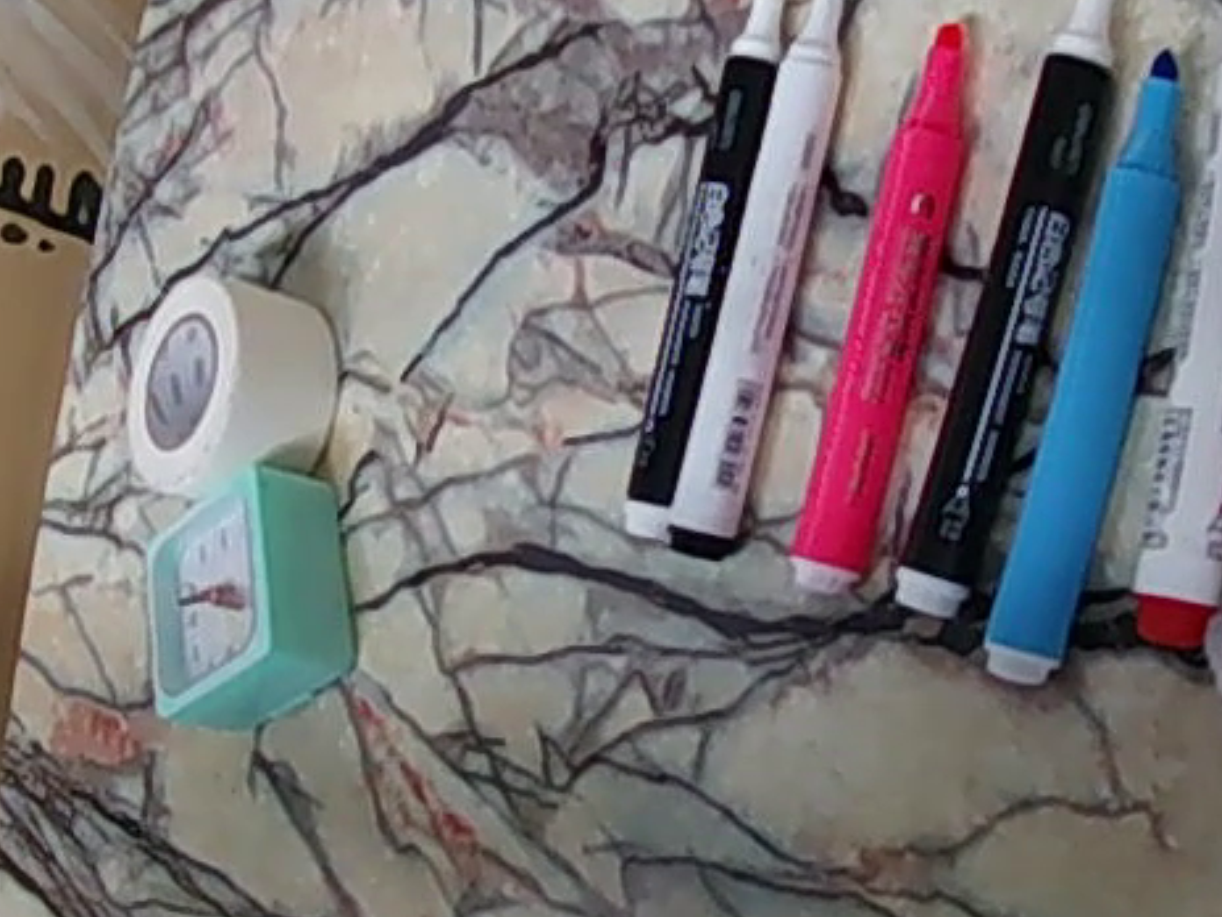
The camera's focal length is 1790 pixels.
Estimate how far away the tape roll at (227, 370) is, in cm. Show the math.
Physical size ≈ 5.7 cm
Edges: (234, 280), (234, 472)
Size in pixels = 472 - 280 = 192 px
Depth = focal length × physical size / size in pixels = 1790 × 5.7 / 192 = 53.1 cm
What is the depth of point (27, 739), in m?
0.637
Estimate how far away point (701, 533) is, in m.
0.386
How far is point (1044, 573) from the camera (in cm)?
31.8
